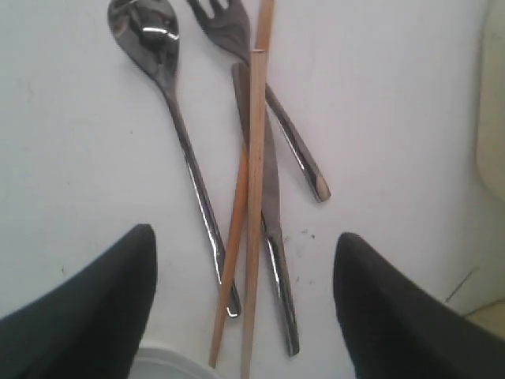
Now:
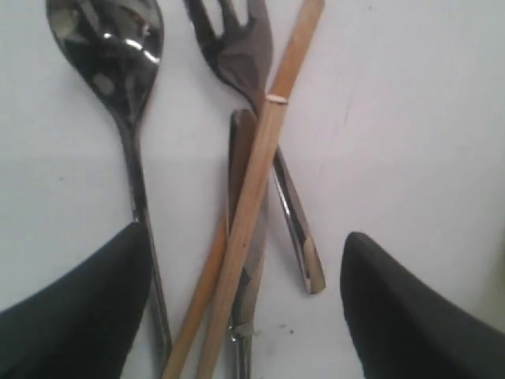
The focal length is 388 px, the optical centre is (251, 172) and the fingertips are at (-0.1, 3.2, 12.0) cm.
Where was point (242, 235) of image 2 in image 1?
[256, 151]
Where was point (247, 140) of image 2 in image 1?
[246, 85]
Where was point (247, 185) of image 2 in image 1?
[252, 115]
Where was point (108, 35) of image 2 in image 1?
[146, 28]
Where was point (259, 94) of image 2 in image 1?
[247, 51]
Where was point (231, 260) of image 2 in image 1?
[253, 171]
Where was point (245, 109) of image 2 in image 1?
[240, 63]
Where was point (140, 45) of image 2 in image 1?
[165, 30]
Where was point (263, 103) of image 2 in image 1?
[250, 55]
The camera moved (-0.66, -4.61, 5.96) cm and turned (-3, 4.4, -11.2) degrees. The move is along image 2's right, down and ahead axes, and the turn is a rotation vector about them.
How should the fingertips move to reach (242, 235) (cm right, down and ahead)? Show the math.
In image 1: (256, 151)
Lens distortion: small
Corrected for the turn = (256, 151) rotated by (3, -4.4, 11.2) degrees = (232, 129)
Disparity in y = 129 − 235 = -106 px
Pixels from centre = 129 − 172 = -43 px
Depth = (focal length × move down − pixels from centre × move ahead) / disparity = (388 × (-4.61) − (-43) × 5.96) / (-106) = (-1788.68 − (-256.28)) / (-106) = -1532.4 / (-106) = 14.5 cm
Right of the camera = (x − centre x) × depth / focal length = (242 − 251) × 14.5 / 388 = -0.3 cm
Down from the camera = (y − centre y) × depth / focal length = (235 − 172) × 14.5 / 388 = 2.4 cm
Offset = (right, down, depth) − fingertips = (-0.3, 2.4, 14.5) − (-0.1, 3.2, 12.0) = (-0.2, -0.8, 2.5) cm
Between the fingers? no
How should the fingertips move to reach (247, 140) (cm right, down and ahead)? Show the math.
In image 1: (246, 85)
Lens distortion: small
Corrected for the turn = (246, 85) rotated by (3, -4.4, 11.2) degrees = (235, 61)
Disparity in y = 61 − 140 = -79 px
Pixels from centre = 61 − 172 = -111 px
Depth = (focal length × move down − pixels from centre × move ahead) / disparity = (388 × (-4.61) − (-111) × 5.96) / (-79) = (-1788.68 − (-661.56)) / (-79) = -1127.12 / (-79) = 14.3 cm
Right of the camera = (x − centre x) × depth / focal length = (247 − 251) × 14.3 / 388 = -0.1 cm
Down from the camera = (y − centre y) × depth / focal length = (140 − 172) × 14.3 / 388 = -1.2 cm
Offset = (right, down, depth) − fingertips = (-0.1, -1.2, 14.3) − (-0.1, 3.2, 12.0) = (0.0, -4.4, 2.3) cm
Between the fingers? no
